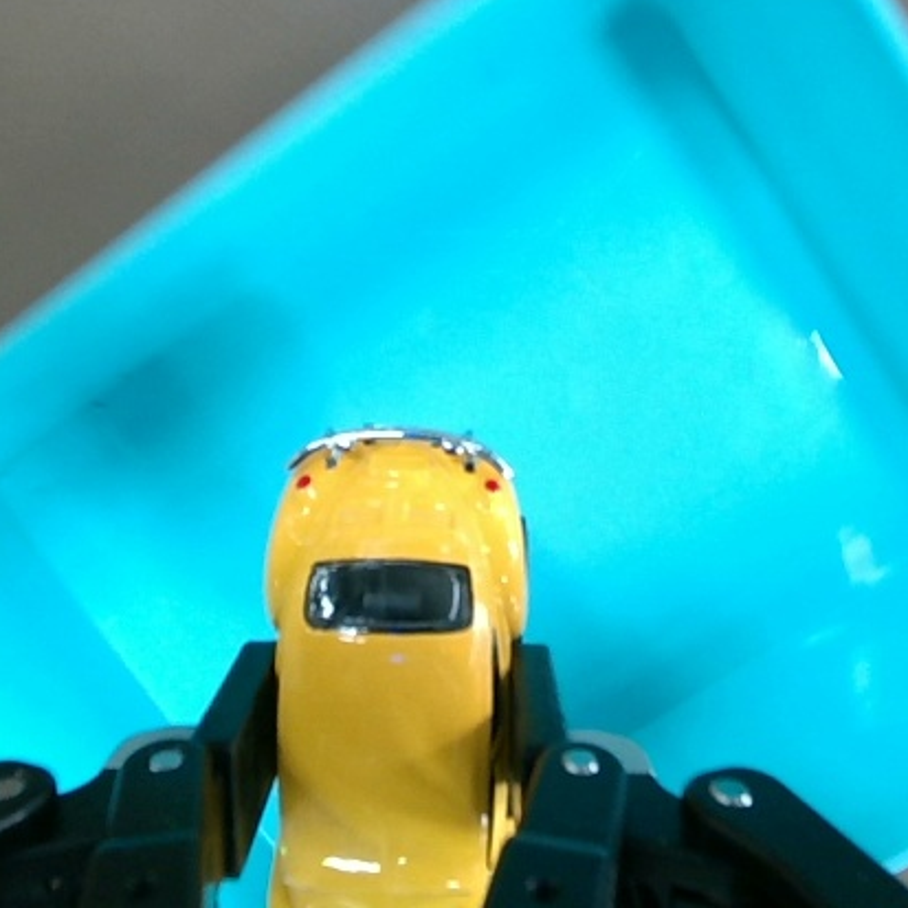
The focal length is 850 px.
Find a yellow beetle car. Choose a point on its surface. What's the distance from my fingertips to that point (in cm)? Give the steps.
Where the fingertips would meet: pixel (399, 693), depth ≈ 16.4 cm
Yellow beetle car: pixel (394, 572), depth ≈ 13.7 cm
Forward = object depth - fingertip depth = 13.7 - 16.4 = -2.7 cm
Right of the fingertips ≈ 0.1 cm
Down from the fingertips ≈ -2.9 cm
Distance = √(forward² + right² + down²) = √((-2.7)² + 0.1² + (-2.9)²) = 4.0 cm
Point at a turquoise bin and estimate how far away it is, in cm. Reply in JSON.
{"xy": [649, 214], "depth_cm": 28.9}
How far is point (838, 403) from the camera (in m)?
0.295
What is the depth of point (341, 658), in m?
0.134
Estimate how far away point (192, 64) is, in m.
0.289
